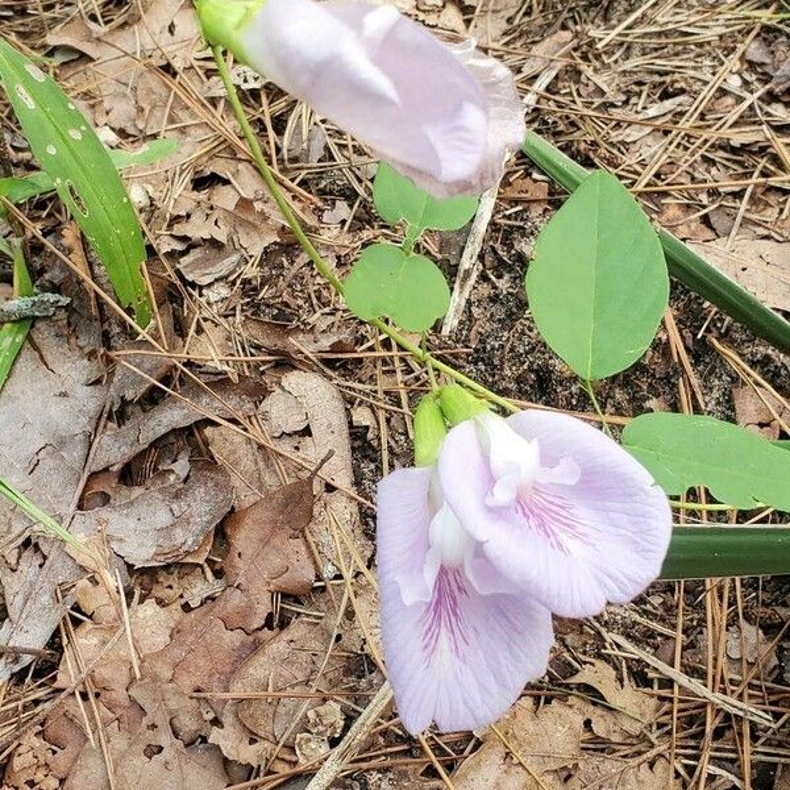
What's the as-the-crow-flies distance from the green leaf at (598, 281) to the flower petal at (448, 624)? In mm, please. No need to be exact.
83 millimeters.
I need to know which of the flower petal at (448, 624) and the small stick at (352, 740) is farther from the camera.
The small stick.
How far is it from the slender vine stem at (319, 258) over to the small stick at (352, 740)? In mm, please. No need to be exact.
115 millimeters.
Next: depth of point (753, 279) minus depth of point (755, 478). In mm, please. No need to be exact.
114 millimeters.
